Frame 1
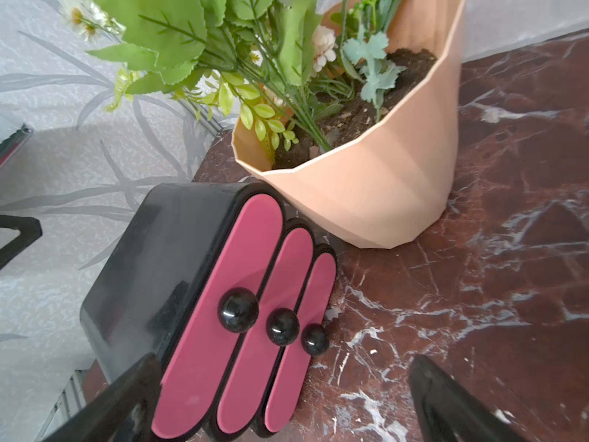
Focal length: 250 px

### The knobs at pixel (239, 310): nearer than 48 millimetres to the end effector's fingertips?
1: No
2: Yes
1: No

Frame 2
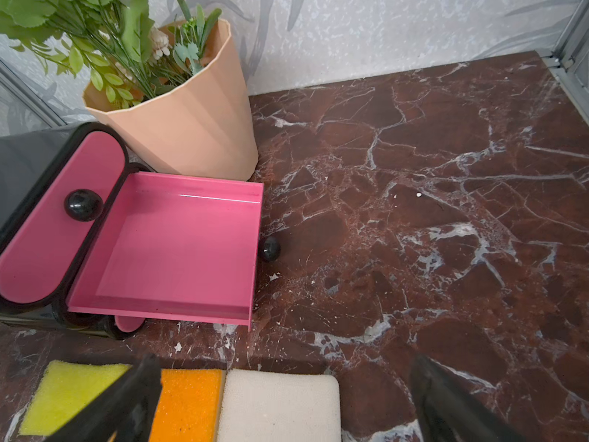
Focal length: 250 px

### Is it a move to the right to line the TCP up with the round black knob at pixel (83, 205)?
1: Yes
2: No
2: No

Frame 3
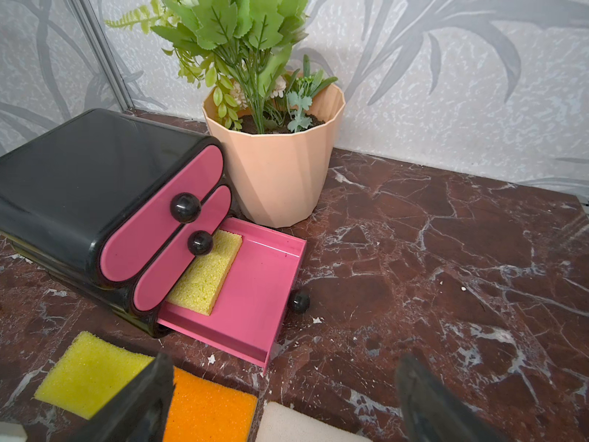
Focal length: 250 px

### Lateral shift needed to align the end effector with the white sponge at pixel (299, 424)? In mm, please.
right: 17 millimetres

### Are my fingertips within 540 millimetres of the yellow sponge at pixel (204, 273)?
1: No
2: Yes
2: Yes

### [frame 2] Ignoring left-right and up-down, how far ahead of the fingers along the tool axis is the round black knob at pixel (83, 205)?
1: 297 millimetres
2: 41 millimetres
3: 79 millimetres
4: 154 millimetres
4: 154 millimetres

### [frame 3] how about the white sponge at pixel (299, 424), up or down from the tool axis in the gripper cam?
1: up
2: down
2: down

